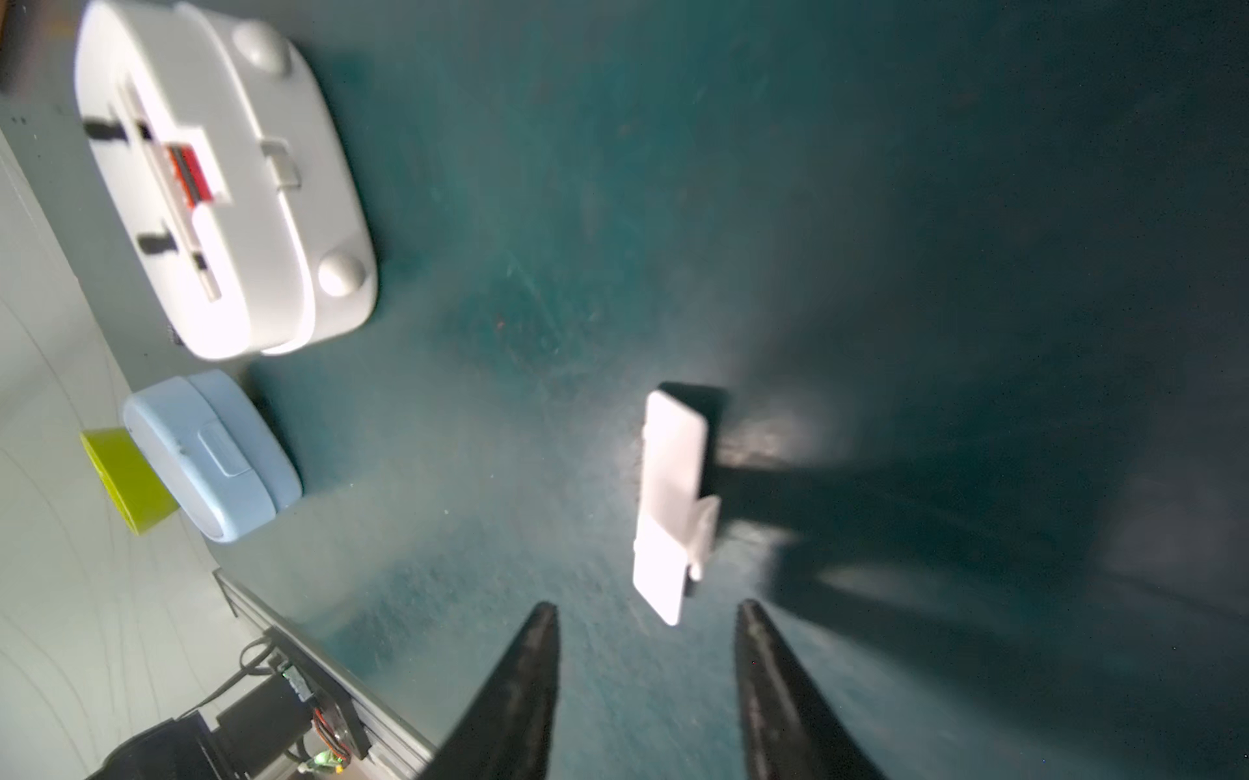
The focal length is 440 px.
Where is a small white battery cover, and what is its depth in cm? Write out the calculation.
Pixel: (669, 498)
Opposite edges: (638, 503), (719, 510)
Apparent size = sqrt((719 - 638)**2 + (510 - 503)**2) = 81 px
Actual size ~ 2.1 cm
Distance from the camera = focal length * actual size / apparent size = 440 * 2.1 / 81 = 11.4 cm
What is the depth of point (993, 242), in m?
0.063
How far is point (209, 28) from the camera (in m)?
0.112
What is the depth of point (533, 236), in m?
0.109
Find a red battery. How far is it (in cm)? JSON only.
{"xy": [188, 173], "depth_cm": 11.9}
